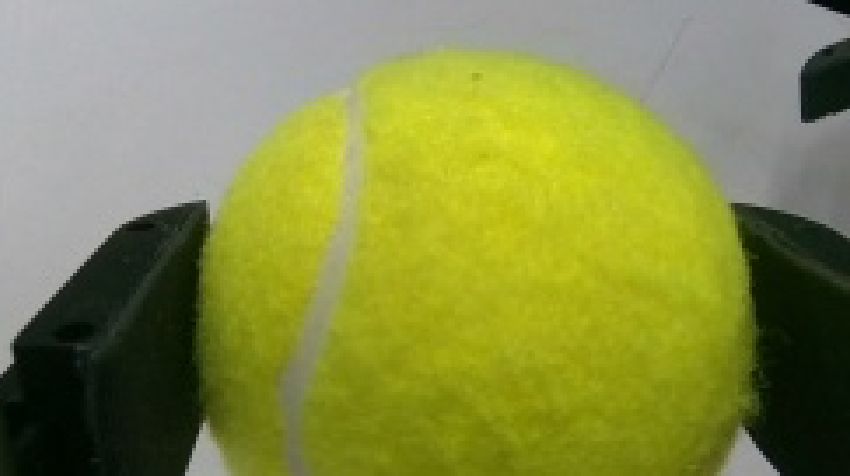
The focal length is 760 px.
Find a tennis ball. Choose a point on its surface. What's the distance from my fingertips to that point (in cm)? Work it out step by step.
Where the fingertips would meet: pixel (449, 289), depth ≈ 10.8 cm
Tennis ball: pixel (473, 334), depth ≈ 7.1 cm
Forward = object depth - fingertip depth = 7.1 - 10.8 = -3.7 cm
Right of the fingertips ≈ 0.1 cm
Down from the fingertips ≈ 0.6 cm
Straight-line distance = sqrt(forward^2 + right^2 + down^2) = sqrt((-3.7)^2 + 0.1^2 + 0.6^2) = 3.7 cm
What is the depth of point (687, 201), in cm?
8.0
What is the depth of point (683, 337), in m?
0.076
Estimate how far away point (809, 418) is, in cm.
8.7
